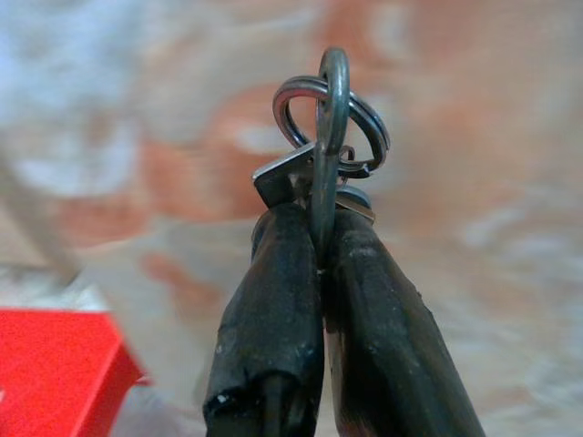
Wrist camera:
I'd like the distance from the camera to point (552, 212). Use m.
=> Point (552, 212) sits about 0.138 metres away.
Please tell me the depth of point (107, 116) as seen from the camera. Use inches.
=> It's about 5.4 inches away.
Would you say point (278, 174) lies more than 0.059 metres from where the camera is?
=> yes
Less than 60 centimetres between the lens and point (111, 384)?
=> yes
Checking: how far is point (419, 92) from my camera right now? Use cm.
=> Somewhere near 11.5 centimetres.
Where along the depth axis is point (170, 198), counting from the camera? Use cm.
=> Maybe 15.5 centimetres.
